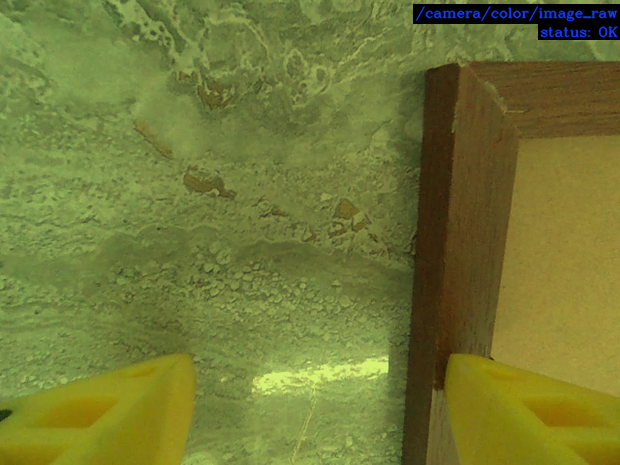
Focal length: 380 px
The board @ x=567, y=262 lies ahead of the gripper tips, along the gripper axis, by 2.2 cm.
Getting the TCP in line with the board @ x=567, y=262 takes 6.8 cm to the right and 2.0 cm up.
